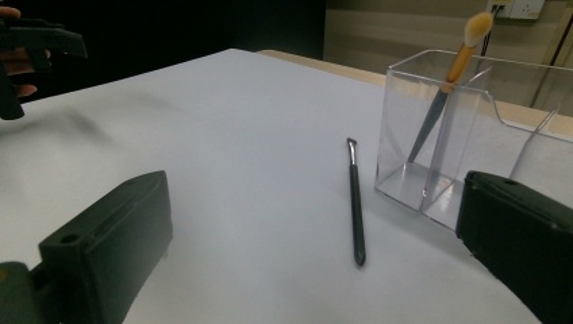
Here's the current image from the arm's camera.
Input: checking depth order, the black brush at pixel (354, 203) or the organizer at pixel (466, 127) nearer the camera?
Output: The organizer
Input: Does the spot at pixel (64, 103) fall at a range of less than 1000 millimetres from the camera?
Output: Yep
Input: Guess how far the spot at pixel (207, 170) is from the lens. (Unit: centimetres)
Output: ~28.3 centimetres
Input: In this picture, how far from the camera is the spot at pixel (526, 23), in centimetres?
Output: ~109.2 centimetres
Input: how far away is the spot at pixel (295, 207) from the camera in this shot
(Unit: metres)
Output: ~0.232 metres
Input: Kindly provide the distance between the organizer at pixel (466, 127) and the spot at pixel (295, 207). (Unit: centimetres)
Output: ~12.9 centimetres
